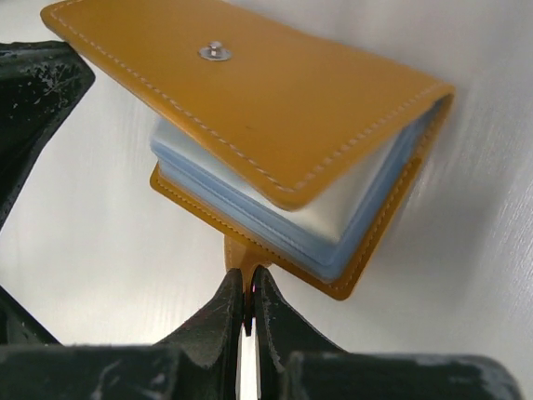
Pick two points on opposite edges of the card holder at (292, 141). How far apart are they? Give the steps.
Physical size ≈ 7.7 cm
Edges: (170, 198), (270, 20)
Size in pixels = sqrt((270 - 170)^2 + (198 - 20)^2) = 204 px
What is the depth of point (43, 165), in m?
0.27
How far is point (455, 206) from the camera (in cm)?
11.9
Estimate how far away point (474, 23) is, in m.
0.11
